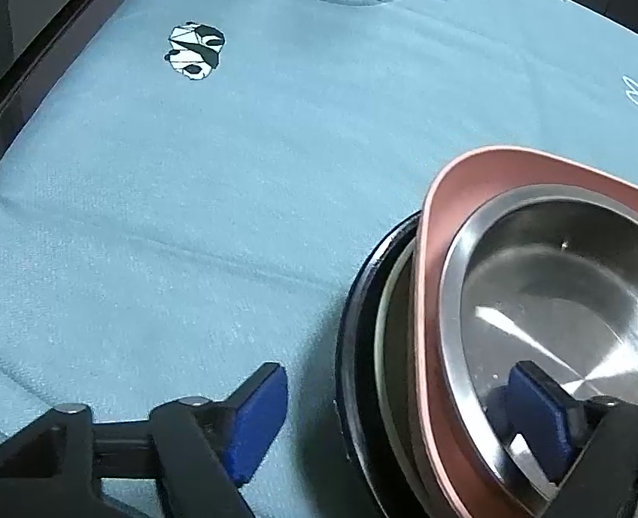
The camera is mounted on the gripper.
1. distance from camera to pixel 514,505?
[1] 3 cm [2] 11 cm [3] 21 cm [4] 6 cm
2
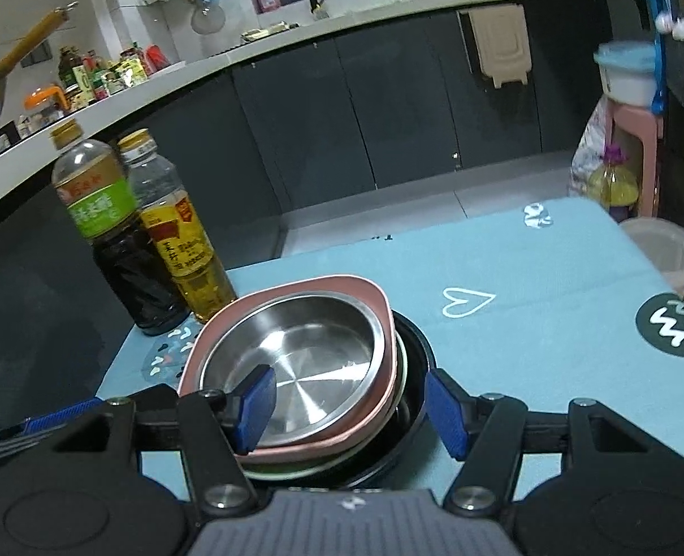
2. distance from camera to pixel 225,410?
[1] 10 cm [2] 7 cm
1
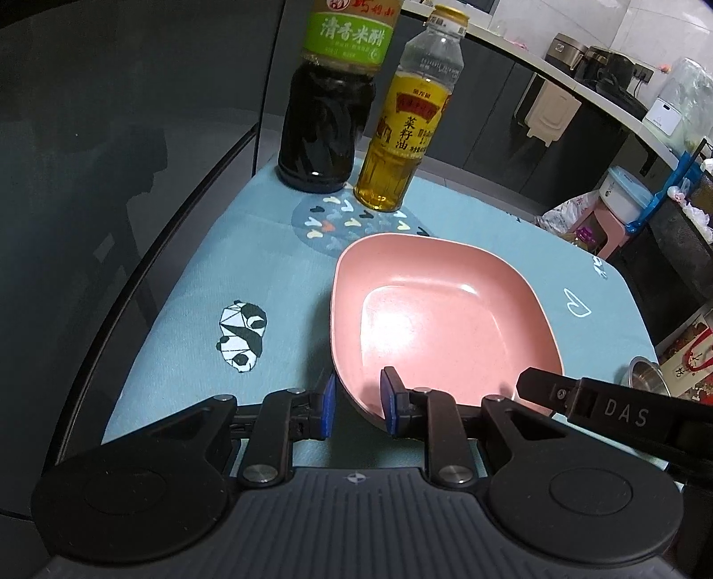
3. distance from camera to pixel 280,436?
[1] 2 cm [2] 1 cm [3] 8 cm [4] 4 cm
3
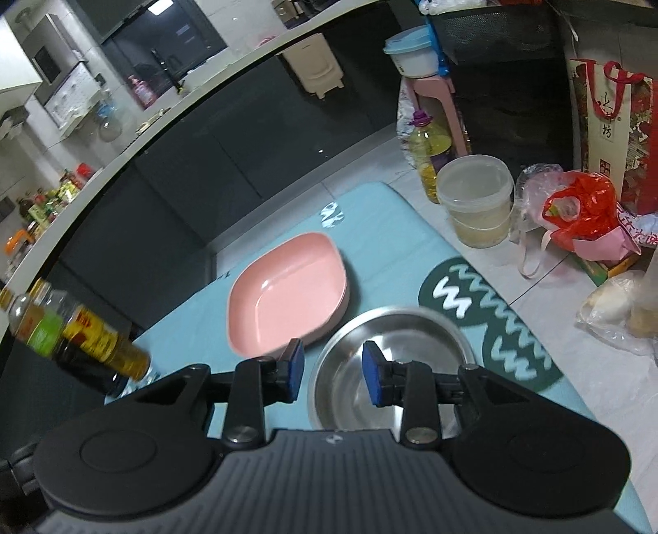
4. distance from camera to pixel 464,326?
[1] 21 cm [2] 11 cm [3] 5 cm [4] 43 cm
1
